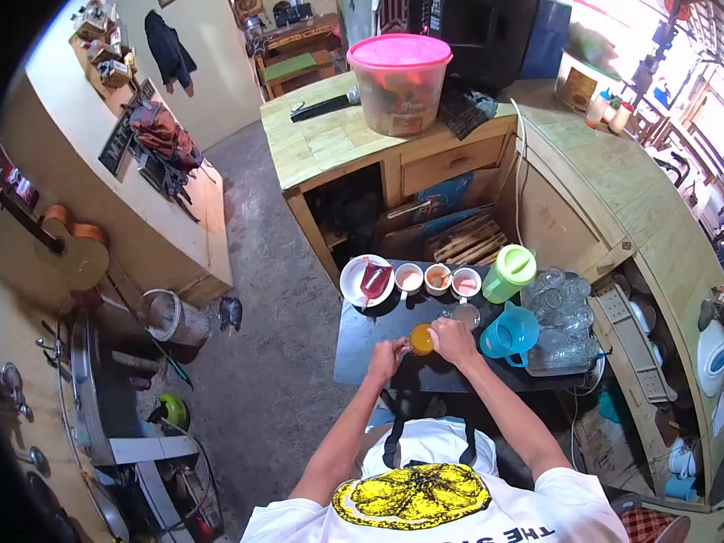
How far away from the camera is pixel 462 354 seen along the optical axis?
20.51 inches

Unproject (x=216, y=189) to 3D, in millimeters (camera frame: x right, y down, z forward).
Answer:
(-1209, -654, 1983)

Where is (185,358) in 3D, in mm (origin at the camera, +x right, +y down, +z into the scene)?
(-1169, 548, 1487)

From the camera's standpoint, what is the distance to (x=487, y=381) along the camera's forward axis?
459 mm

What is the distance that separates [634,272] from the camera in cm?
64.3

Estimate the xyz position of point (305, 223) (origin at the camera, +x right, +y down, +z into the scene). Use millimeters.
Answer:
(-172, -141, 818)

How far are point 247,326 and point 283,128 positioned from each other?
1227mm

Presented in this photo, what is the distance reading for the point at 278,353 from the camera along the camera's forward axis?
5.063ft

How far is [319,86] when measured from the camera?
88.7 centimetres

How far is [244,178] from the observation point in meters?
2.112

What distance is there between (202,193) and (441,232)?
5.438ft

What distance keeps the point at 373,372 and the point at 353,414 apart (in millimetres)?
137

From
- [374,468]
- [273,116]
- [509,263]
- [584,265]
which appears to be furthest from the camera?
[273,116]

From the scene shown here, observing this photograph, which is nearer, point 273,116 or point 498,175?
point 273,116

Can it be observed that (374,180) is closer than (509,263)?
No

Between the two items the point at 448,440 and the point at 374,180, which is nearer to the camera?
the point at 448,440

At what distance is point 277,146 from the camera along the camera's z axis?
0.756 metres

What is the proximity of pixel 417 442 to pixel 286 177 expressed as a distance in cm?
68.8

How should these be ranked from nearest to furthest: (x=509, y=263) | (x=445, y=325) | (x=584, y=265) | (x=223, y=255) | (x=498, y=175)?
(x=445, y=325), (x=509, y=263), (x=584, y=265), (x=498, y=175), (x=223, y=255)

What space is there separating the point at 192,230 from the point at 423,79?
1513 mm

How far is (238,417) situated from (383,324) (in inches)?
46.02

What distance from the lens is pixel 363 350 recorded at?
785mm

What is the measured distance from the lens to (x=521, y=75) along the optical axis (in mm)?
774
